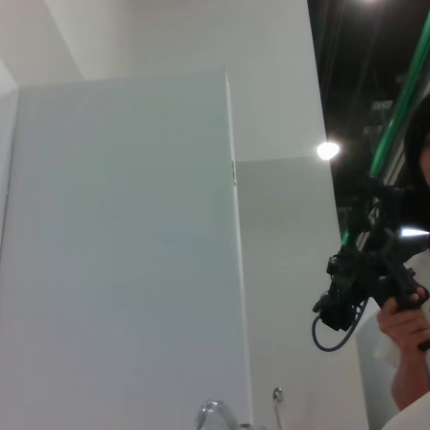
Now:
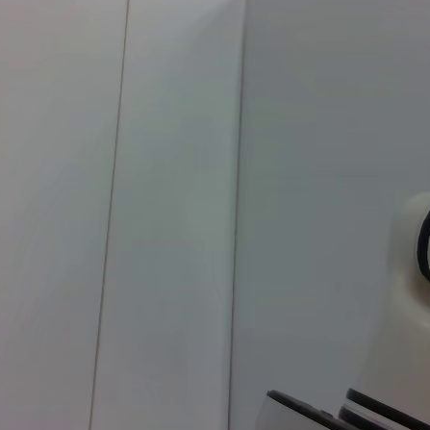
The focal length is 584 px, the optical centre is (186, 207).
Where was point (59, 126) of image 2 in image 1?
out of view
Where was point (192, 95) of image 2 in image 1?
out of view
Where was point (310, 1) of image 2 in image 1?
[86, 109]
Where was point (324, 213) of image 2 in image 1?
[94, 332]
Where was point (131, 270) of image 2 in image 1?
out of view
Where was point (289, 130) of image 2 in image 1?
[58, 238]
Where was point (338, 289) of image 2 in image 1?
[106, 422]
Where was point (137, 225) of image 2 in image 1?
out of view
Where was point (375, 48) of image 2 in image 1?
[149, 161]
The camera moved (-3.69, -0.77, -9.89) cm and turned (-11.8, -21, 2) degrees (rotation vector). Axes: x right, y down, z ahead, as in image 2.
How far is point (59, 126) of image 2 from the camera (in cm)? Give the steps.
In image 1: out of view, so can't triangulate
Estimated depth: about 62.7 cm
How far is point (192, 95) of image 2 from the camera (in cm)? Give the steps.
In image 1: out of view, so can't triangulate
Estimated depth: about 92.5 cm
